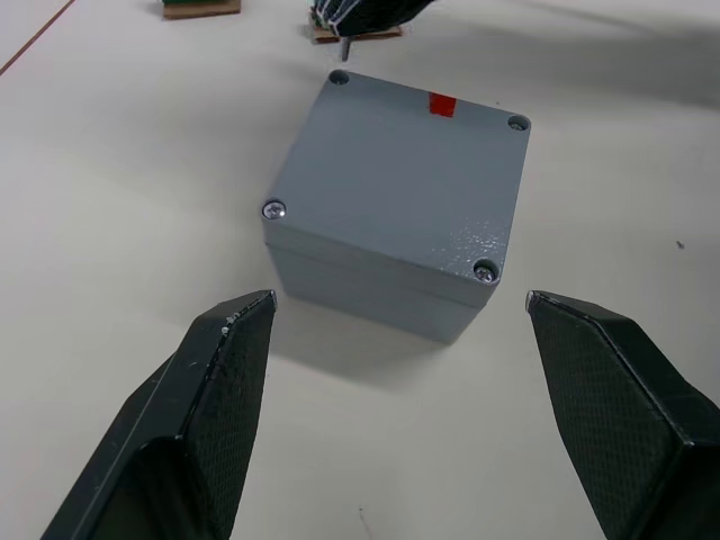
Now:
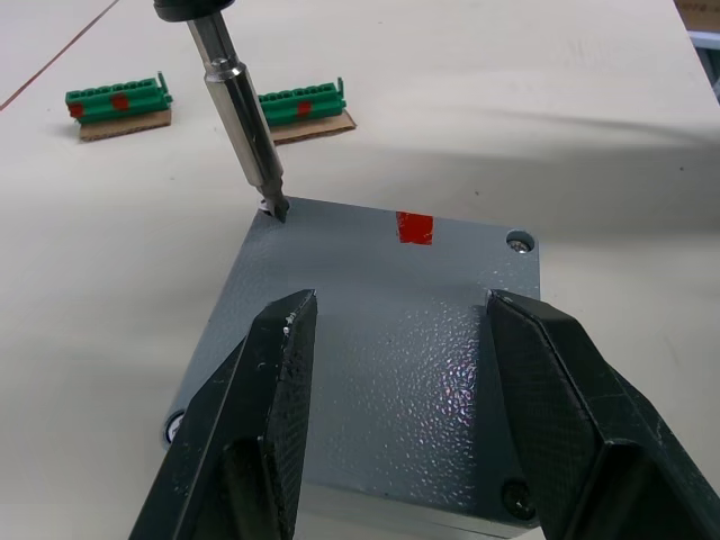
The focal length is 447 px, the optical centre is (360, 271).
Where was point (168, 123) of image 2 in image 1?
[238, 10]
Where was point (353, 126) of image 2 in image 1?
[400, 33]
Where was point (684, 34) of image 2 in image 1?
out of view
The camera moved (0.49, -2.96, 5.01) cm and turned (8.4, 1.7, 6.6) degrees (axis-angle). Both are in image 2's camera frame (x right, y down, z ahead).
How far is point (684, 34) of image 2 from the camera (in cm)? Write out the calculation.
In image 1: out of view, so can't triangulate
Depth ≈ 29.8 cm
